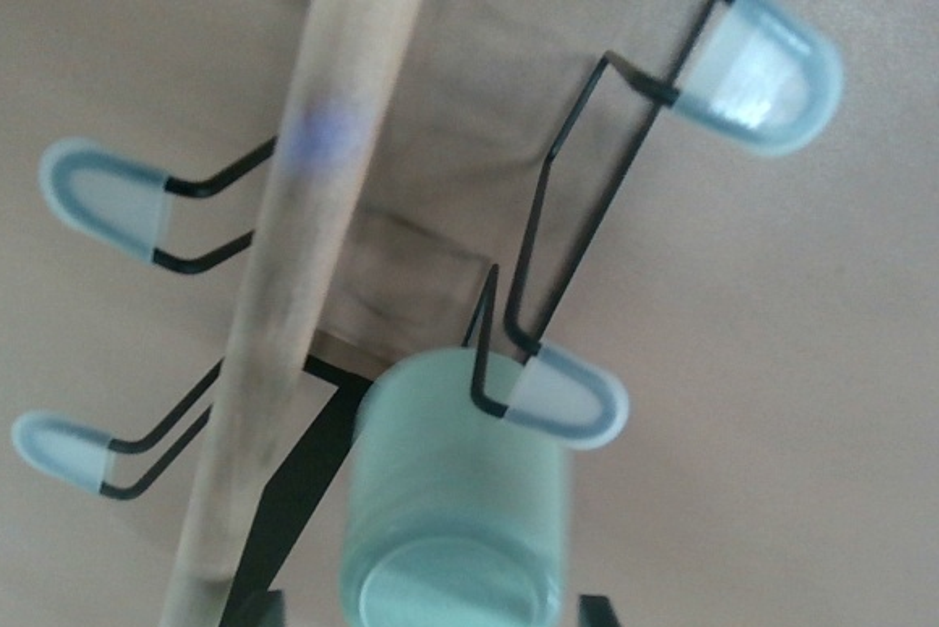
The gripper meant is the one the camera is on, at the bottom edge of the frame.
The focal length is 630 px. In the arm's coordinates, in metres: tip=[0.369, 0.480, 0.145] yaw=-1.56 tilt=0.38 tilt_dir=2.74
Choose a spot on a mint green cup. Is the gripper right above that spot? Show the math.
Mint green cup: pixel (452, 571)
Going straight down, the gripper lands at: (437, 613)
Gap right in the image ≈ 0.004 m
Gap up in the image ≈ 0.014 m
Image right, in the arm's axes = (cos(yaw), sin(yaw)) = (cos(-1.56), sin(-1.56)) = (0.011, -1.000)
Image up, in the arm's axes = (-sin(yaw), cos(yaw)) = (1.000, 0.011)
Move = gap right × image right + gap up × image up = 0.004 × (0.011, -1.000) + 0.014 × (1.000, 0.011) = (0.014, -0.004) m
New position = tip + move = (0.369, 0.480) + (0.014, -0.004) = (0.383, 0.476) m
Length of the move = √(0.014² + (-0.004)²) = 0.015 m
Lined up (within 0.02 m)? 0.015 < 0.02, so yes
